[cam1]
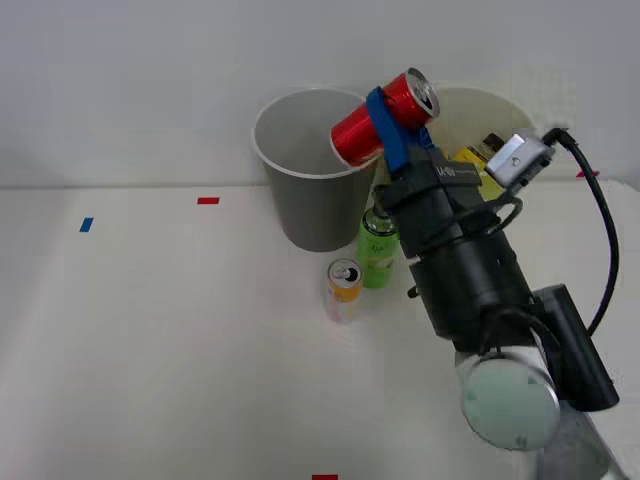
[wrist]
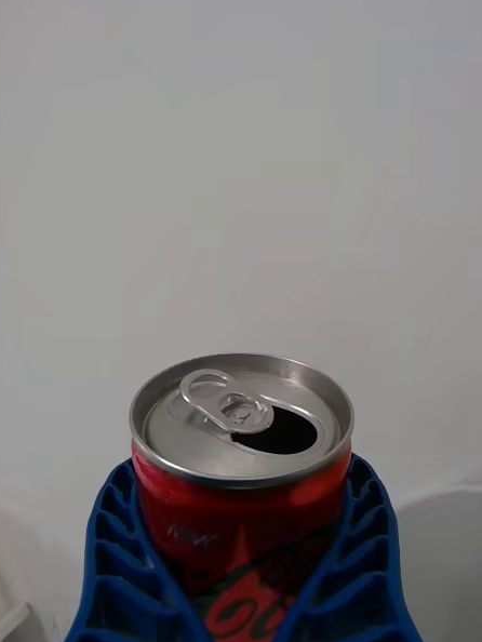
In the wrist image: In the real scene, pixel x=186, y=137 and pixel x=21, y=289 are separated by 11 inches, point to point.
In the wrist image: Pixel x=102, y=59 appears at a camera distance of 16 inches.
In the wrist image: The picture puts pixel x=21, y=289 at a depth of 20 inches.
